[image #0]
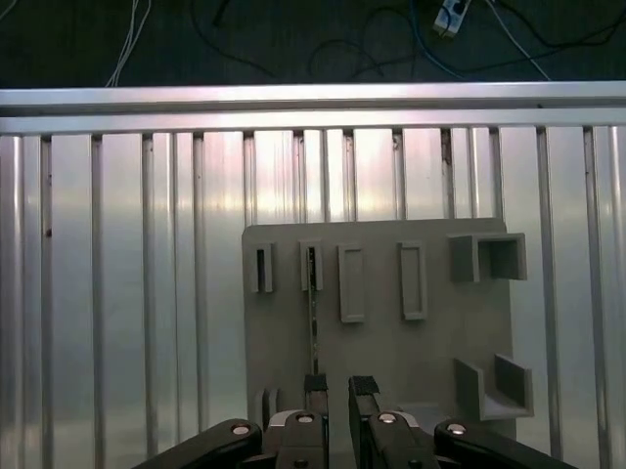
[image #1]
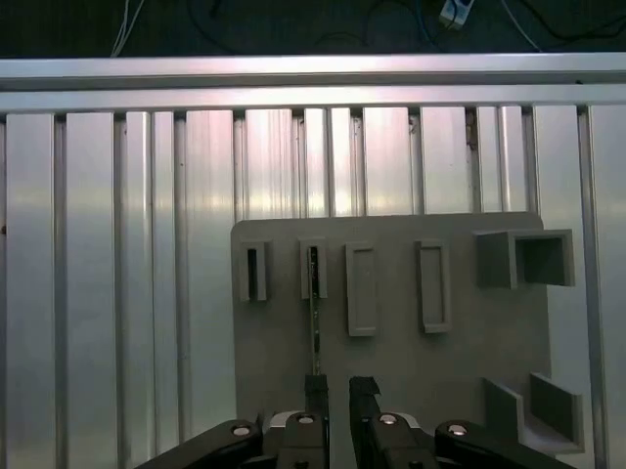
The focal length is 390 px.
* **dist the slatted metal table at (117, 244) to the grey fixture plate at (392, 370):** 198 mm
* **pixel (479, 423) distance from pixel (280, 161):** 216 mm
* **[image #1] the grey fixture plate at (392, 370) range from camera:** 249 mm
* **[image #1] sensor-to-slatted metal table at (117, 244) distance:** 257 mm
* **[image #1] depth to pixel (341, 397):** 245 mm
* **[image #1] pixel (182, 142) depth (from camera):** 262 mm
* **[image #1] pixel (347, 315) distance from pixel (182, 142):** 160 mm
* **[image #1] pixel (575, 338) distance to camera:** 260 mm
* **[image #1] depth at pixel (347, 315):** 248 mm
